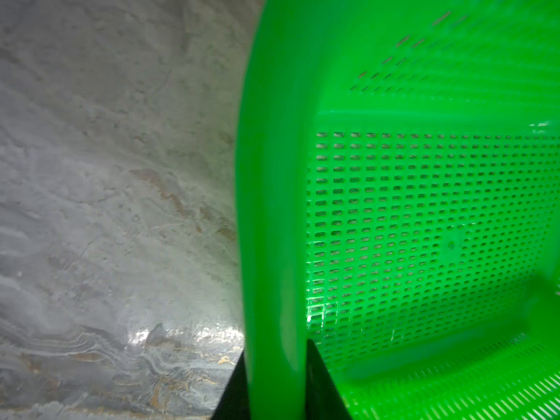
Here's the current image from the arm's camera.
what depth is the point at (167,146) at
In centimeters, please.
12.8 centimeters
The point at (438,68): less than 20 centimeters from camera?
yep
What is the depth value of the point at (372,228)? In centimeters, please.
16.0 centimeters
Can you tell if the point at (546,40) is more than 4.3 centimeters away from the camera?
yep
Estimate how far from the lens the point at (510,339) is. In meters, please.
0.226 meters
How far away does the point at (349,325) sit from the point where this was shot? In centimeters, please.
16.8 centimeters
